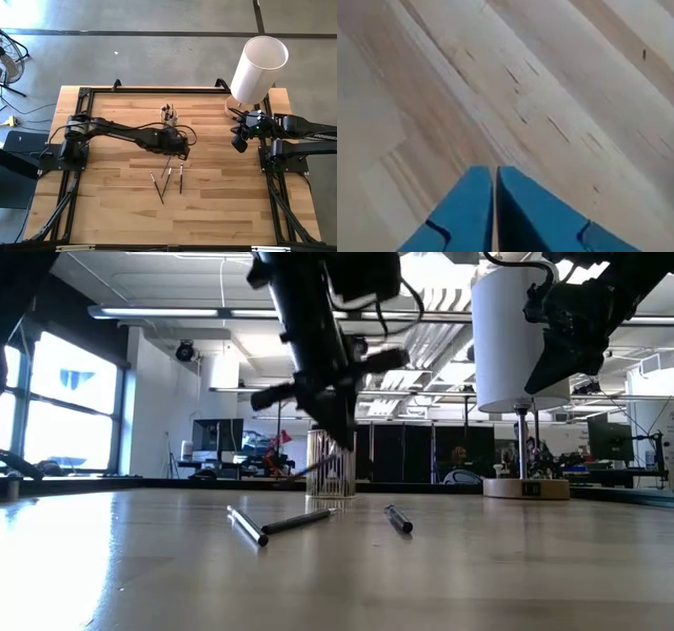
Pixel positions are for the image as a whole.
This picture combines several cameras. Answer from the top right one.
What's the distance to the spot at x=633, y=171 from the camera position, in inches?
Maybe 10.5 in.
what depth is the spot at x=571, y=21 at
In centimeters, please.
Estimated at 29.9 cm.
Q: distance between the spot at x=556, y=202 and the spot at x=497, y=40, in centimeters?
Straight line: 21.9 cm.
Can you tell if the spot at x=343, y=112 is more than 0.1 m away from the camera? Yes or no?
Yes
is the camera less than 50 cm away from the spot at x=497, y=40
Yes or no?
Yes
